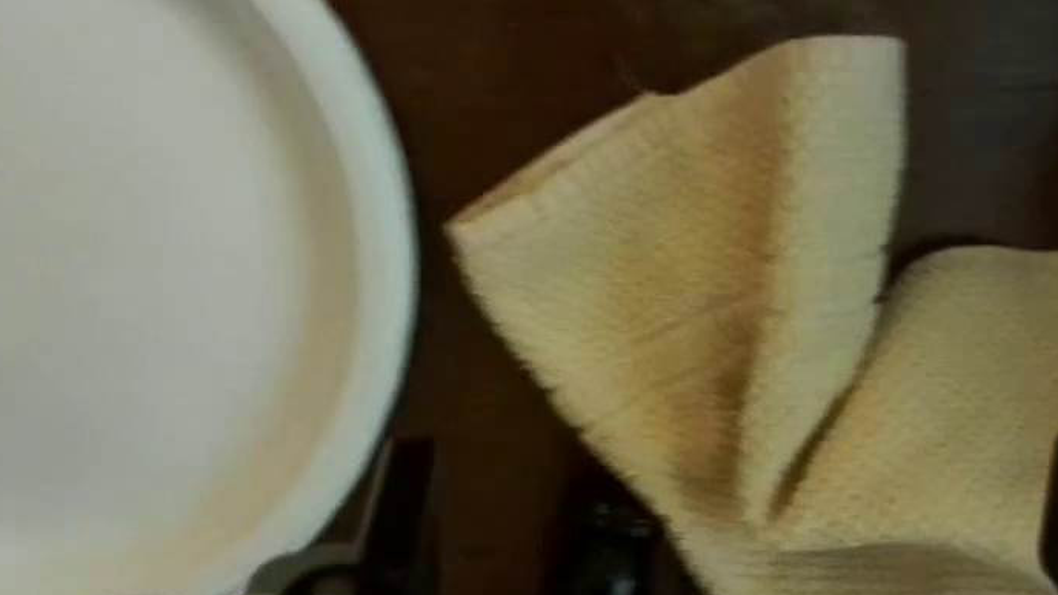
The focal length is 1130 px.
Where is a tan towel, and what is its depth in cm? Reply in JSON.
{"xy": [829, 420], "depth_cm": 33.9}
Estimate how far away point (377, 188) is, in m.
0.346
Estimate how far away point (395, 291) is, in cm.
35.6
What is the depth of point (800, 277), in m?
0.328
